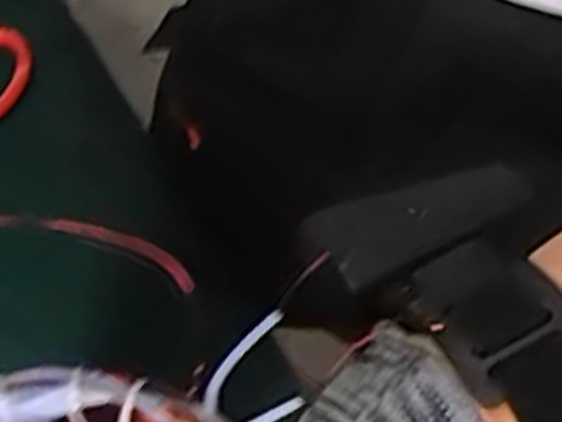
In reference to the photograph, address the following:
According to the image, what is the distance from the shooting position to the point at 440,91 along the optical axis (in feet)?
1.17

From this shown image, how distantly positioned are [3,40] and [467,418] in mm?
403

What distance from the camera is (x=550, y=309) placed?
25.9cm

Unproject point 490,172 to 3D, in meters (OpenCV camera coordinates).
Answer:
(0.065, -0.012, 0.308)

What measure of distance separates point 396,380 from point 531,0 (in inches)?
5.66

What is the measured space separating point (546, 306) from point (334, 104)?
0.572 feet

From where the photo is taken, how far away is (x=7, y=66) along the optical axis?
55.2 centimetres

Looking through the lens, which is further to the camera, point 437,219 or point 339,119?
point 339,119

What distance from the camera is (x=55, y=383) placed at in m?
0.28

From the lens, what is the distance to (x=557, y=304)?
26.0 cm

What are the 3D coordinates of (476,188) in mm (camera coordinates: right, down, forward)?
(60, -7, 305)

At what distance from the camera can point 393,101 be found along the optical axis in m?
0.39

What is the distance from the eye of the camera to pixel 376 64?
1.238 ft

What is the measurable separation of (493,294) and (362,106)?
0.15 metres

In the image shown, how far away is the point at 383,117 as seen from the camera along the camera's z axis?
1.317 ft

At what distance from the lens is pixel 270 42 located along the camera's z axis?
0.40 meters

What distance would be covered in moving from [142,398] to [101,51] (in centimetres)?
34.5

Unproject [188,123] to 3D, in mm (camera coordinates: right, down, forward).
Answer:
(-52, -49, 522)

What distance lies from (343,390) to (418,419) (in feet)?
0.08
